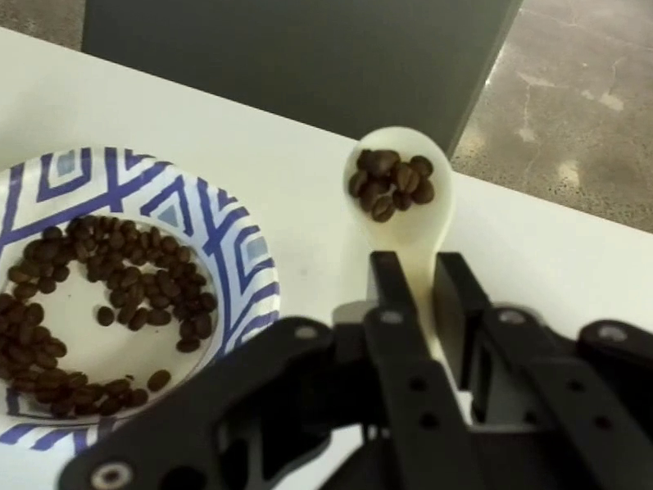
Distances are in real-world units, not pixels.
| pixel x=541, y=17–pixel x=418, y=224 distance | 2.09 metres. |
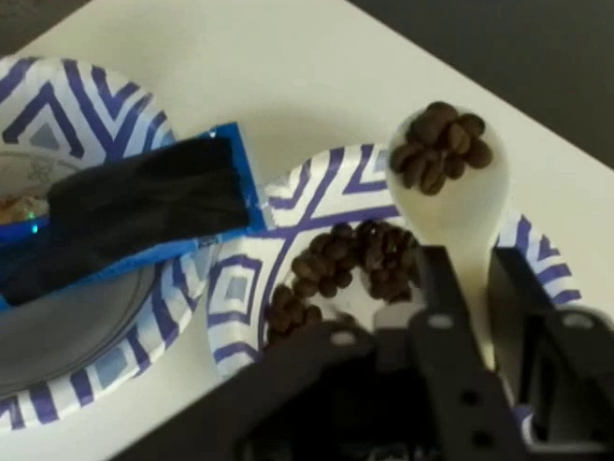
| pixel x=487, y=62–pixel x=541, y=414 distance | 0.52 metres. |
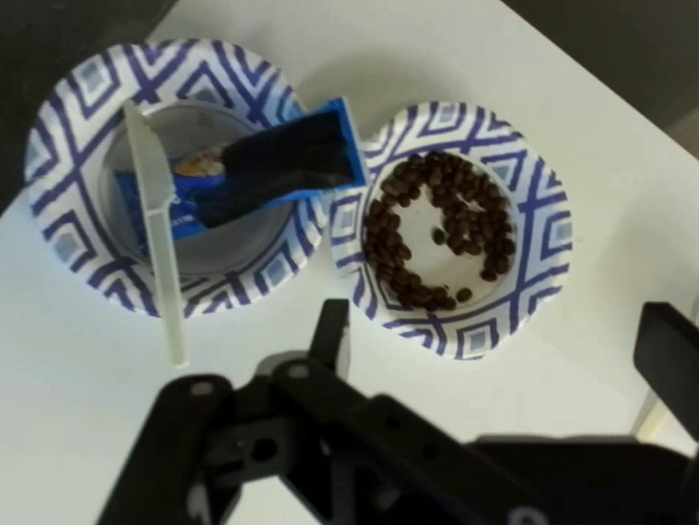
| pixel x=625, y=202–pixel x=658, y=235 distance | 0.04 metres. |
